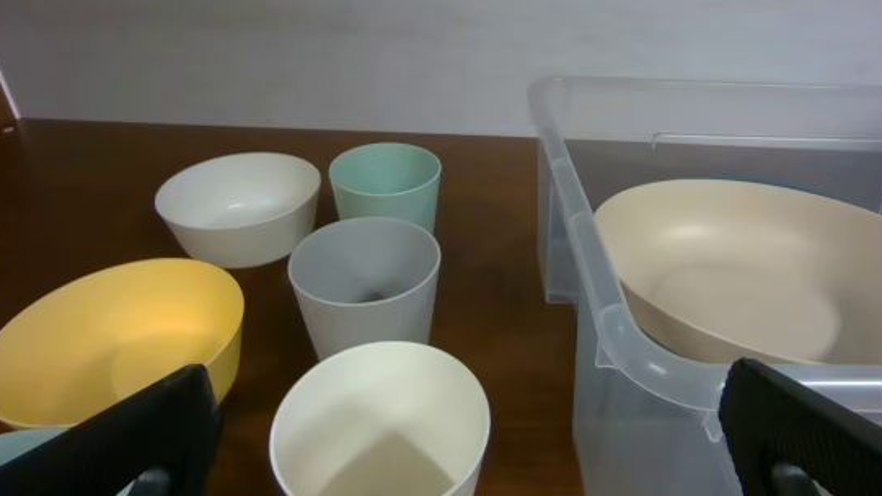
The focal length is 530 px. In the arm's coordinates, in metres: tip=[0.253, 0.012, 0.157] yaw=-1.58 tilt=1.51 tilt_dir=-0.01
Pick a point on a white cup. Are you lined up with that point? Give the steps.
White cup: at (380, 413)
Going straight down, the gripper lands: below the picture
Gap right in the picture ≈ -0.036 m
Gap up in the picture ≈ 0.089 m
Picture right, in the arm's axes = (cos(yaw), sin(yaw)) = (cos(-1.58), sin(-1.58)) = (-0.009, -1.000)
Picture up, in the arm's axes = (-sin(yaw), cos(yaw)) = (1.000, -0.009)
Move = gap right × picture right + gap up × picture up = -0.036 × (-0.009, -1.000) + 0.089 × (1.000, -0.009) = (0.089, 0.035) m
Target = tip + move = (0.253, 0.012) + (0.089, 0.035) = (0.342, 0.047) m
Distance to move = √(0.089² + 0.035²) = 0.096 m
Lined up (within 0.02 m)? 0.096 ≥ 0.02, so no
